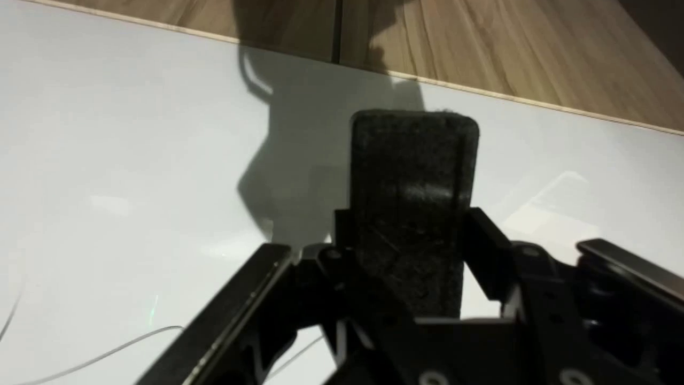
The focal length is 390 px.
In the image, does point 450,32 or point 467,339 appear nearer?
point 467,339

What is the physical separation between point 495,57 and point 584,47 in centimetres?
18.7

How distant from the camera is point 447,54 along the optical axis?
527mm

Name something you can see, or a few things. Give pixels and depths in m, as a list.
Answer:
- eraser [413, 166]: 0.162 m

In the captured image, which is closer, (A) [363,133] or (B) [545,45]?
(A) [363,133]

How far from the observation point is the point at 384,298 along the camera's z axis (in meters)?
0.095

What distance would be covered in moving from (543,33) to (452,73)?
22.9cm

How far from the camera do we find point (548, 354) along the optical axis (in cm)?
7.5

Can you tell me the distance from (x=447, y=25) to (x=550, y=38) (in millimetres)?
176

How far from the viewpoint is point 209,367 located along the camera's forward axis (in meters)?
0.079

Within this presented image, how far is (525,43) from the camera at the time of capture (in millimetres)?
585

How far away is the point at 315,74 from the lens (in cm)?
47.8

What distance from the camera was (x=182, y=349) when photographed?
0.276ft

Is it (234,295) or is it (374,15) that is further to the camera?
(374,15)

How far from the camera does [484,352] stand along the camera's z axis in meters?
0.087

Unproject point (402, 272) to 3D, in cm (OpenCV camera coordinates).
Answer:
(2.6, 3.4, 16.7)

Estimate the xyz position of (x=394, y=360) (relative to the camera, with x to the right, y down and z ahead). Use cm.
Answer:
(1.0, 3.1, 7.3)

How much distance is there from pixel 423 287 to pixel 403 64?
1.276 feet
